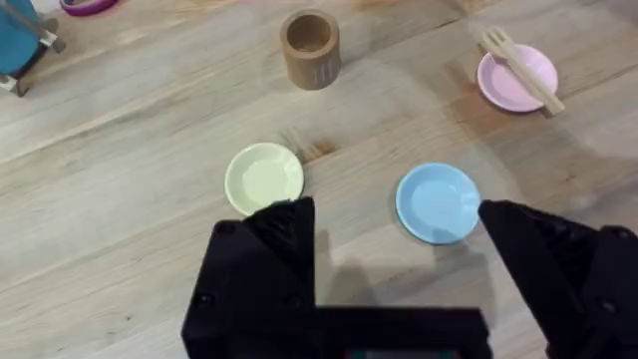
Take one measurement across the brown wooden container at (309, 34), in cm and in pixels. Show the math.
Actual span ≈ 5.3 cm
Edge pixels: (284, 50), (338, 48)
Span in pixels = √((338 − 284)² + (50 − 48)²) = 54 px
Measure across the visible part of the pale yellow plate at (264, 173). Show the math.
Actual span ≈ 7.9 cm
Edge pixels: (225, 188), (300, 163)
Span in pixels = √((300 − 225)² + (188 − 163)²) = 79 px
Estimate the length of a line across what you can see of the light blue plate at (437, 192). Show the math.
Actual span ≈ 7.7 cm
Edge pixels: (438, 164), (438, 243)
Span in pixels = 243 − 164 = 79 px
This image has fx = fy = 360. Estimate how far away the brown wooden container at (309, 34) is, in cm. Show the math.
Depth = focal length × actual span / span in pixels = 360 × 5.3 / 54 = 35.3 cm
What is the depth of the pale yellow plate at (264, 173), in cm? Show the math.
Depth = focal length × actual span / span in pixels = 360 × 7.9 / 79 = 36.0 cm
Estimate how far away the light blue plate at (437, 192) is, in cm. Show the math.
Depth = focal length × actual span / span in pixels = 360 × 7.7 / 79 = 35.1 cm
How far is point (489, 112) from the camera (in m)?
0.379
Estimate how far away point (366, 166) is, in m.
0.372
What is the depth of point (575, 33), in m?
0.399
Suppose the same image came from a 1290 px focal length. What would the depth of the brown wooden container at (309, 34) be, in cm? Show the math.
Depth = focal length × actual span / span in pixels = 1290 × 5.3 / 54 = 126.6 cm
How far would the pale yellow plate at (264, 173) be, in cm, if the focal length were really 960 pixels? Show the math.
Depth = focal length × actual span / span in pixels = 960 × 7.9 / 79 = 96.0 cm
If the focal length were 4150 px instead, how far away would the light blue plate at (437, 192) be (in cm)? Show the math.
Depth = focal length × actual span / span in pixels = 4150 × 7.7 / 79 = 404.5 cm
